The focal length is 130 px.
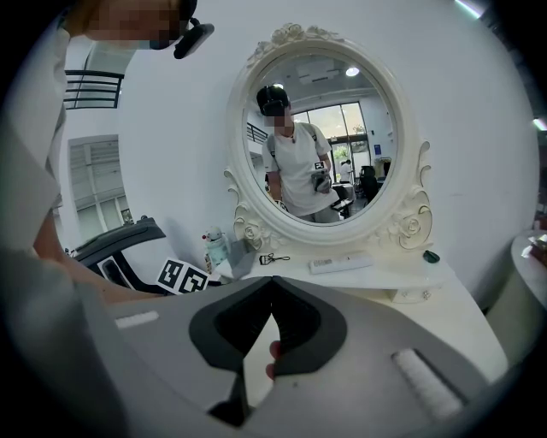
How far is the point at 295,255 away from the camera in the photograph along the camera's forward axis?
42.1 centimetres

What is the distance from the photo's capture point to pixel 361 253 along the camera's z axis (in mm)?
331

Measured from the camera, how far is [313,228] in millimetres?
384

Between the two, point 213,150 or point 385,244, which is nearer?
point 385,244

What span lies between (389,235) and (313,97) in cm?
534.5

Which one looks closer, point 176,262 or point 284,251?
point 176,262

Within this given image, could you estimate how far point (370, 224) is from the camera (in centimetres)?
30.6

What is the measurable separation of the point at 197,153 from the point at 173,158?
198 millimetres

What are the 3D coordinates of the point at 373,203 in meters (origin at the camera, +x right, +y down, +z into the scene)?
(0.286, -0.033, 0.314)

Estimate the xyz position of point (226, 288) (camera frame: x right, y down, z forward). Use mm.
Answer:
(-31, 50, 78)

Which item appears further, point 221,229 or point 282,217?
point 221,229

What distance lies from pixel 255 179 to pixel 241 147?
114 mm

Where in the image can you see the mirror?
(312, 138)

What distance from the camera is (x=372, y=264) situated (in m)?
0.297

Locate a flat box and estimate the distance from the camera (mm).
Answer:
(339,263), 319 mm

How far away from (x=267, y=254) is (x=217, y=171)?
1.173 ft

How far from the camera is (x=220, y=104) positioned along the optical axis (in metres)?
0.353

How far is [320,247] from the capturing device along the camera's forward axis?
0.381m

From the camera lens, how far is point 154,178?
0.652 metres
